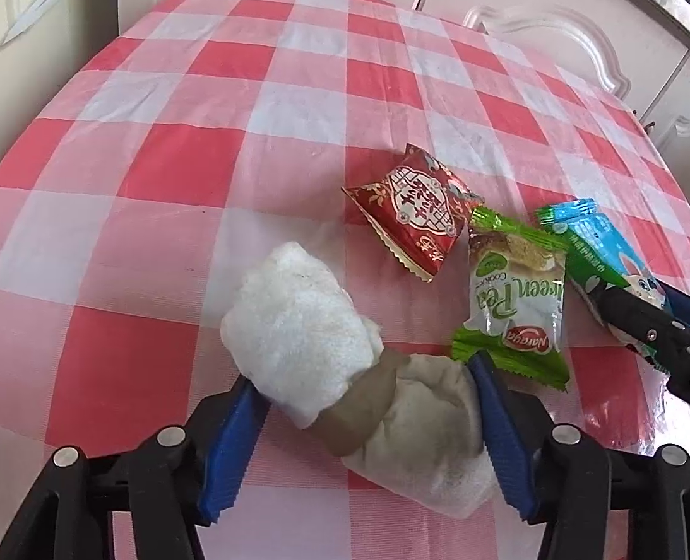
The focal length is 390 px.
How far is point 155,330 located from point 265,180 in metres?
0.088

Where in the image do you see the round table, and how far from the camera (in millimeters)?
[131, 172], 165 millimeters

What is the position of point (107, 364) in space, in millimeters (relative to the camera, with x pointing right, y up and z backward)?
(-87, -31, -120)

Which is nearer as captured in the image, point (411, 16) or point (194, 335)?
point (194, 335)

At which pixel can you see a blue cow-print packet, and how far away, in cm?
[593,253], 16.9 cm

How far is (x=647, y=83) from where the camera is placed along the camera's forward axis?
0.397m

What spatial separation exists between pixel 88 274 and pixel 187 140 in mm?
89

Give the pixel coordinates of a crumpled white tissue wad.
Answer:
[348,373]

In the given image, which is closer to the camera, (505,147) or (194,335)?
(194,335)

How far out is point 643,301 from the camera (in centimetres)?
14.6

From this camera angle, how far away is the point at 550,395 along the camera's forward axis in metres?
0.150

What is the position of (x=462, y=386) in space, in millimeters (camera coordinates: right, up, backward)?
(33, -30, -103)

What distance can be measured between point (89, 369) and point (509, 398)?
138 mm

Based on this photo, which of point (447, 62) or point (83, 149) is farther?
point (447, 62)

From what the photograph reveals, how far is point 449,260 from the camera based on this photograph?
0.177 metres

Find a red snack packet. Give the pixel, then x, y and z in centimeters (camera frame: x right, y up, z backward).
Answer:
(413, 216), at (2.9, 2.7, -16.3)

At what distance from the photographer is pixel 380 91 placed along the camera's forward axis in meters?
0.245

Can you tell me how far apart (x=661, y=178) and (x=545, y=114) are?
0.170 metres

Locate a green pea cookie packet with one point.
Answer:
[513,311]

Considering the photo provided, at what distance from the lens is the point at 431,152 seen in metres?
0.219

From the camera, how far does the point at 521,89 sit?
1.023 feet

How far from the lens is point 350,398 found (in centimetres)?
9.3
